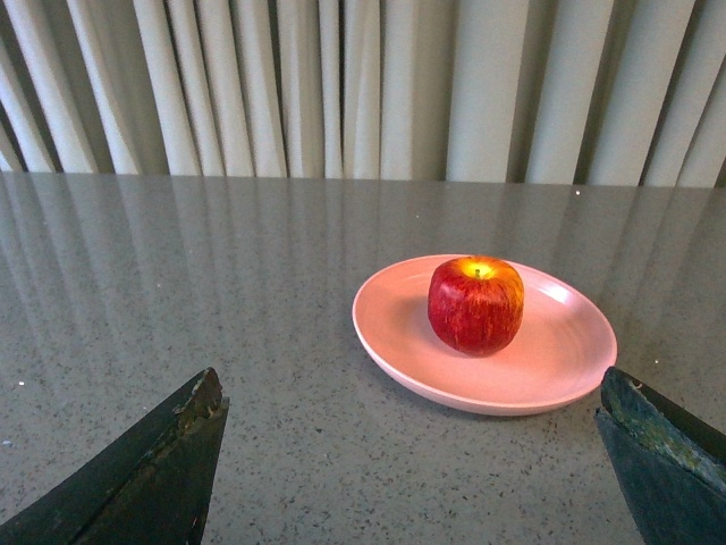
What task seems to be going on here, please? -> The gripper may be about to pick up the apple from the plate, or may have just placed it there.
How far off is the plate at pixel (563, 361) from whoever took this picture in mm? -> around 332 mm
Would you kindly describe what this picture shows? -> A red and yellow apple sits on a pink plate on a speckled grey surface, with pale curtains behind and two dark gripper fingers at the lower edges.
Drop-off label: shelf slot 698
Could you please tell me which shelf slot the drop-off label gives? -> Shelf slot 698
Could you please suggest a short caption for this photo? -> Red apple on a pink plate
